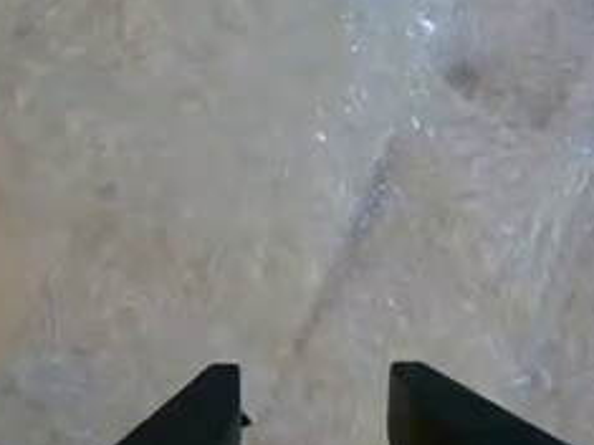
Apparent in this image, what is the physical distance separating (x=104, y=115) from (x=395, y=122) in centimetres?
6.4

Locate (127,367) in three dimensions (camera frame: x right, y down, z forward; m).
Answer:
(-0.030, 0.025, 0.140)

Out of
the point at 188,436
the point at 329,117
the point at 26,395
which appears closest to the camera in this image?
the point at 188,436

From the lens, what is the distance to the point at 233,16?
17.1cm

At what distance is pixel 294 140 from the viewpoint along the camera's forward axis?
169 mm

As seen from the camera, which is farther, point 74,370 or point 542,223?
point 542,223

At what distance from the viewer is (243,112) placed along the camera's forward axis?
0.165 meters

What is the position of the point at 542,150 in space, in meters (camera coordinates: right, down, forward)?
(0.057, -0.017, 0.199)

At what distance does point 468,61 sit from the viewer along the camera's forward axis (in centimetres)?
19.6

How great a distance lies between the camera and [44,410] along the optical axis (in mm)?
131

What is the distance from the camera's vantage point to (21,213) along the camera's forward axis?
139mm

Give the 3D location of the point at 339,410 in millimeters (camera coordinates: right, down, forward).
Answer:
(8, 36, 156)

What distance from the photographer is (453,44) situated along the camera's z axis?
196mm

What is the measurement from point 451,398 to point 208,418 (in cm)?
2.6

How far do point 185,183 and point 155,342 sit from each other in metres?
0.031

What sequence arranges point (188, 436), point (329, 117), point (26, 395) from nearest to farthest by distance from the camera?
point (188, 436), point (26, 395), point (329, 117)

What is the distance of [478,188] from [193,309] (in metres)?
0.074

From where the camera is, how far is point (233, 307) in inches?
5.99

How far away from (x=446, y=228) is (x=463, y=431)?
10.2 cm

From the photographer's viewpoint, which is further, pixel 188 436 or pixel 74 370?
pixel 74 370

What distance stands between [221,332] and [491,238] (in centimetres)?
6.8

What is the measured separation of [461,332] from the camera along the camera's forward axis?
17.4 cm

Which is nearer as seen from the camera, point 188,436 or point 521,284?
point 188,436
